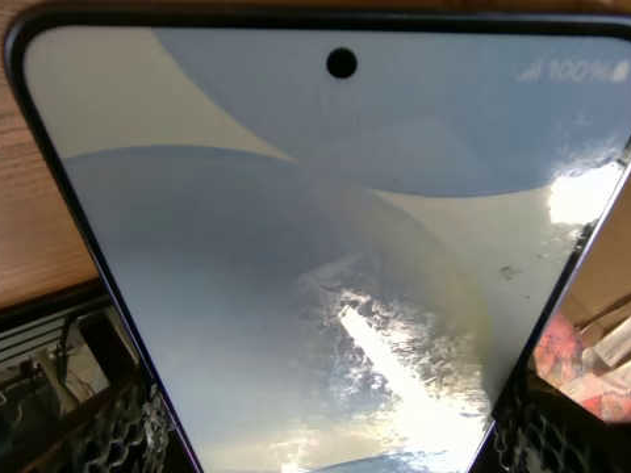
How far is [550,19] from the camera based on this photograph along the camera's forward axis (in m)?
0.045

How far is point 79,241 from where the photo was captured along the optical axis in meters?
0.325

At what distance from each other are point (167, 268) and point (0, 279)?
30.4cm

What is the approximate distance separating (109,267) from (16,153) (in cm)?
20.8

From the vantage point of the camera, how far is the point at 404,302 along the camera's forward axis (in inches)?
2.85

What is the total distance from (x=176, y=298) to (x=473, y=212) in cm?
5.0

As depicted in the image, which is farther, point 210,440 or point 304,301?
point 210,440

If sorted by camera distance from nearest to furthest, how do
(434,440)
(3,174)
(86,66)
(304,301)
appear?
(86,66) → (304,301) → (434,440) → (3,174)

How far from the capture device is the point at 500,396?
87 millimetres

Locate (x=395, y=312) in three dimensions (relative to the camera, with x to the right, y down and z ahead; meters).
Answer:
(0.014, 0.013, 0.074)

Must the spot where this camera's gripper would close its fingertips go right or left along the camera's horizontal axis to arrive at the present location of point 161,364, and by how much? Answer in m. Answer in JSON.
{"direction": "left", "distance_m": 0.035}

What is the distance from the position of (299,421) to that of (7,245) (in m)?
0.271

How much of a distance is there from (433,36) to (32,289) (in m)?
0.374

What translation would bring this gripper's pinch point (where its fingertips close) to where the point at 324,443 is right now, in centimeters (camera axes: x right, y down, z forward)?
(-0.3, 1.5, 0.5)

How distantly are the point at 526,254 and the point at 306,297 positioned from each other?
0.036 m

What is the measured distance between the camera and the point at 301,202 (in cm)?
6.2

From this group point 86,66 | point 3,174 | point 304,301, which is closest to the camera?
point 86,66

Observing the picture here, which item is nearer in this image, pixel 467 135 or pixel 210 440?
pixel 467 135

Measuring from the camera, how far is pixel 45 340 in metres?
0.363

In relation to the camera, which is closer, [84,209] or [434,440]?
[84,209]

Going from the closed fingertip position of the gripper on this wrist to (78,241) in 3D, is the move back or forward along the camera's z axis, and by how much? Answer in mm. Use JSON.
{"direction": "forward", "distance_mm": 228}

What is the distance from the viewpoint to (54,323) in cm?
35.8

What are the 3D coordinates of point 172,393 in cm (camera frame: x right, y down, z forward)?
(-3.0, 3.3, 9.0)

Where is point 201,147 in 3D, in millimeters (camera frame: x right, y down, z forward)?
(-15, -12, 57)

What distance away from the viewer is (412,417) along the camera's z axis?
9.2cm

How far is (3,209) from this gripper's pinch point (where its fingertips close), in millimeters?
250

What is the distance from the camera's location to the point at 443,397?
87 millimetres
